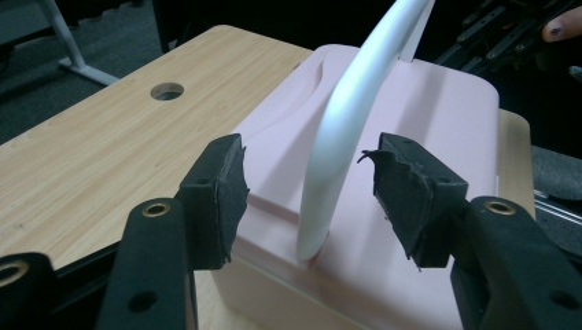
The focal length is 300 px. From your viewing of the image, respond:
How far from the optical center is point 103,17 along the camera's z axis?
207.5 centimetres

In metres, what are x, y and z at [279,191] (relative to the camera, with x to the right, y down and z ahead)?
(-0.006, 0.014, 0.162)

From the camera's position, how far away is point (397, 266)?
0.452 ft

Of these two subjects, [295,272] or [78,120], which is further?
[78,120]

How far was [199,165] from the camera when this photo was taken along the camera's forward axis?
88mm

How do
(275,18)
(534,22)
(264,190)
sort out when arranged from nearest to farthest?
(264,190) < (534,22) < (275,18)

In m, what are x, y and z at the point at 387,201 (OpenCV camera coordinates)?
(0.033, 0.012, 0.100)

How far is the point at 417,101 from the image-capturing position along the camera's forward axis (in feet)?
0.762

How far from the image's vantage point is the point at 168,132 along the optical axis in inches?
15.69

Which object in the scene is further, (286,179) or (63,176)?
(63,176)

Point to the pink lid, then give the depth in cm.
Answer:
(424, 117), 21.9 cm

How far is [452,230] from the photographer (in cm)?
7.8

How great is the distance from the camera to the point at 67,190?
325 mm

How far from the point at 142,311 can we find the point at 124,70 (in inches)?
75.65

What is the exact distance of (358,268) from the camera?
0.447 ft

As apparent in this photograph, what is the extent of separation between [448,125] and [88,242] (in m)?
0.334

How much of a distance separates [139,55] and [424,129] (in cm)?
195.3

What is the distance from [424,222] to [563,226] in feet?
4.883
